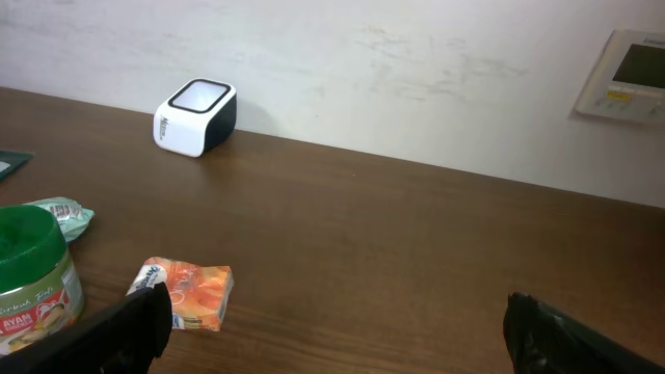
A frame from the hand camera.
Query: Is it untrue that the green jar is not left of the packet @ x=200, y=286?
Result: yes
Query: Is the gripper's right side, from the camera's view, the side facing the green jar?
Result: no
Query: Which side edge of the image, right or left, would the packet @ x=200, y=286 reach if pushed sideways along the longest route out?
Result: right
